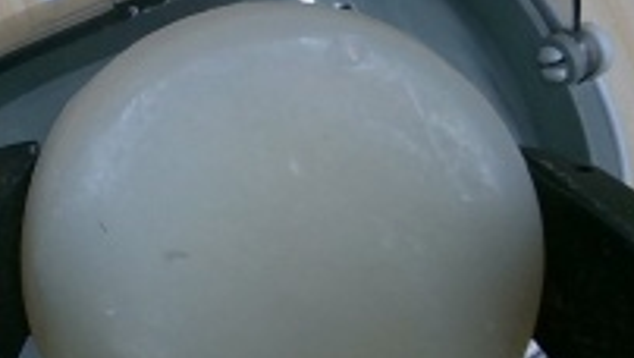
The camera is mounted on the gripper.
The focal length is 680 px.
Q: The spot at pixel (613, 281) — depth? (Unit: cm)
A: 8.1 cm.
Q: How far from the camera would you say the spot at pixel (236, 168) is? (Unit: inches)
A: 3.0 in.
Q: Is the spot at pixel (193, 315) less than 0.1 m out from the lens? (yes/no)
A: Yes.
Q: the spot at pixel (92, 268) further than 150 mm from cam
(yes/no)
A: No.
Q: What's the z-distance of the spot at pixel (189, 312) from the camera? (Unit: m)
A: 0.078 m.
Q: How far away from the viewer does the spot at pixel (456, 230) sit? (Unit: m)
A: 0.083 m.
